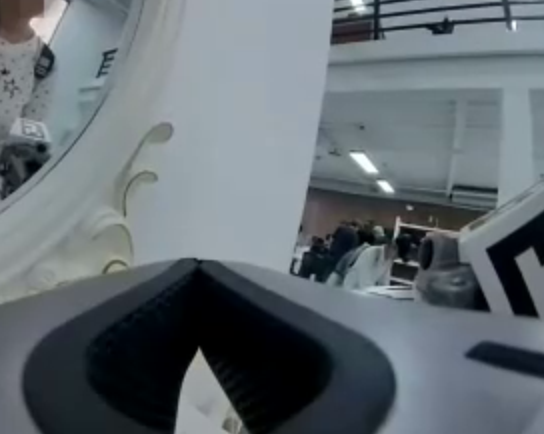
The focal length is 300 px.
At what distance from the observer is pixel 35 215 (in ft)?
0.725

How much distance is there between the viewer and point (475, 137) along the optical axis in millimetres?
3538

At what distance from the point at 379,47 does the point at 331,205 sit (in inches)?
173.17

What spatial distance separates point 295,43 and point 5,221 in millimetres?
685

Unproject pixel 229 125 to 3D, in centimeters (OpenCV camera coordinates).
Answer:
(-6.7, -14.6, 47.0)

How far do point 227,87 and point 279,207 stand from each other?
348mm

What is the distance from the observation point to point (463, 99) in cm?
253.8

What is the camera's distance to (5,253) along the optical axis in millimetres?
206

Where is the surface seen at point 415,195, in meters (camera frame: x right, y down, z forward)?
(3.066, -0.348, 6.558)

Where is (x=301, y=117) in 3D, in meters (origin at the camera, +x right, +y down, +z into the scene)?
(0.081, -0.250, 0.756)

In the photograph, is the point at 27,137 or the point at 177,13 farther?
the point at 177,13

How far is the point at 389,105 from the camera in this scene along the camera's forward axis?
304.1cm

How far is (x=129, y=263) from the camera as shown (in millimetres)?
340

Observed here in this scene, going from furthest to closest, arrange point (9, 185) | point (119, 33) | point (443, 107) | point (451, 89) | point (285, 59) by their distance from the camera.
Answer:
1. point (443, 107)
2. point (451, 89)
3. point (285, 59)
4. point (119, 33)
5. point (9, 185)

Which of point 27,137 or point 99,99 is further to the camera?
point 99,99

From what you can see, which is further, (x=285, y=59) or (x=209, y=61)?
(x=285, y=59)

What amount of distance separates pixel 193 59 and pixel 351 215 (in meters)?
6.561

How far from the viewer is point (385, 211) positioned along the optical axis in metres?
6.675

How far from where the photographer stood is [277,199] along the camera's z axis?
27.79 inches

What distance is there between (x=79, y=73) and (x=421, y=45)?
2.929 m

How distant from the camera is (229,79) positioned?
44.1 centimetres

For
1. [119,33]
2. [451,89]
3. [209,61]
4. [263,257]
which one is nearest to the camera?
[119,33]

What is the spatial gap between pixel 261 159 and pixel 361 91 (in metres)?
2.523
